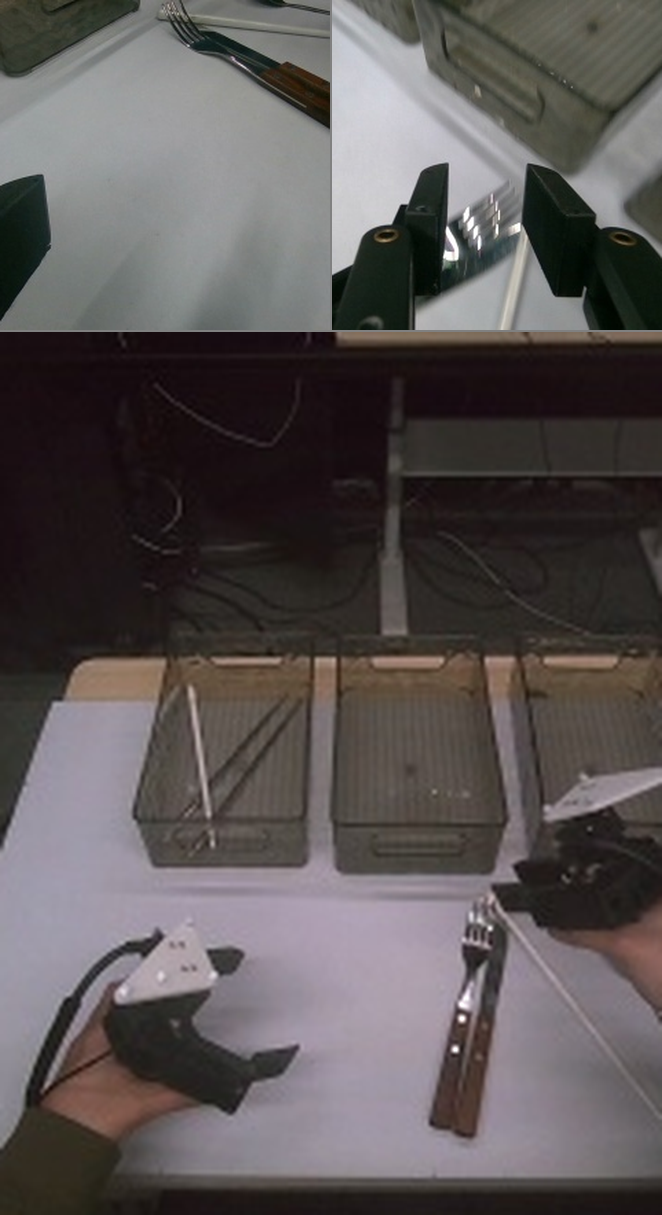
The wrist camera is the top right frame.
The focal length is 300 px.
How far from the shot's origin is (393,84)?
0.786 ft

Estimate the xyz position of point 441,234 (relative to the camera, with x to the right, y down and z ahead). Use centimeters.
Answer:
(-1.5, 1.8, 7.7)

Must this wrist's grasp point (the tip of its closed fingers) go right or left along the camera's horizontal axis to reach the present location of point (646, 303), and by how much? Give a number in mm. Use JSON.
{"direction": "right", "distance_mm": 31}

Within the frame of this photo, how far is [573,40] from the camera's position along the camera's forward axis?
0.862 ft

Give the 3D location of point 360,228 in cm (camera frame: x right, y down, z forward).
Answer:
(-9.0, 4.2, 18.6)

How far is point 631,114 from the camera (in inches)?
8.79

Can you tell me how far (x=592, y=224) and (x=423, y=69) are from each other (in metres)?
0.21

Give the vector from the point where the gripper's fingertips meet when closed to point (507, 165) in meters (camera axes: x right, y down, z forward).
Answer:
(0.013, -0.006, 0.097)

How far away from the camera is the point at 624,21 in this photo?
0.27 metres

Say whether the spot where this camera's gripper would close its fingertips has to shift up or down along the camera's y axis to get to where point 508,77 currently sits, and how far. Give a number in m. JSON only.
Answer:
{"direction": "up", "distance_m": 0.056}

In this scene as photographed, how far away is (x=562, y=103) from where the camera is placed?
0.15 meters

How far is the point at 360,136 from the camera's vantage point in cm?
21.7

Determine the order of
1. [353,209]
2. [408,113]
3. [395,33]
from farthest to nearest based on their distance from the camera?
[395,33] → [408,113] → [353,209]

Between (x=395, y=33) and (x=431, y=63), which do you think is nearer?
(x=431, y=63)

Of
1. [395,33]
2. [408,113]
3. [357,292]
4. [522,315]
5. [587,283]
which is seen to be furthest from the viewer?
[395,33]

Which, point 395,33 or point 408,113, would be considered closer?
point 408,113

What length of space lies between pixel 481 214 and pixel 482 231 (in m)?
0.01

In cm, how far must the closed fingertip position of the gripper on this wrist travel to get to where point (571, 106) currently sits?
6.7

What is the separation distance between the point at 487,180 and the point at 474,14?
16.4 centimetres

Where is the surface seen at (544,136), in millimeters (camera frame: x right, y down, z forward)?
(28, -17, 188)

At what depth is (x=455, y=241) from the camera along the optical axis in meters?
0.18

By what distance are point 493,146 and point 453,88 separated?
0.197 ft

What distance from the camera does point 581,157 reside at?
187mm

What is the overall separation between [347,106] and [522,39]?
0.16m

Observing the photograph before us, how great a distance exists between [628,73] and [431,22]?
6.18 inches

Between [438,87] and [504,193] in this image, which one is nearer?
[504,193]

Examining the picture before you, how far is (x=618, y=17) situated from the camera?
10.88 inches
